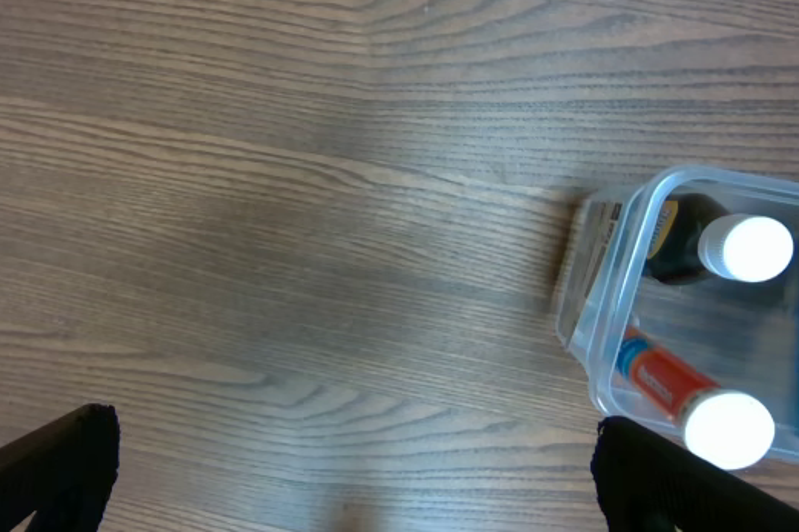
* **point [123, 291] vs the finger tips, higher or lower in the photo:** higher
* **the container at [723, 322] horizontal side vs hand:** right
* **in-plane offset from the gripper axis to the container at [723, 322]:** right by 25.4 centimeters; down by 11.8 centimeters
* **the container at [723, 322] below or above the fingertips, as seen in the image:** above
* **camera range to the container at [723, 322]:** 33.9 centimeters
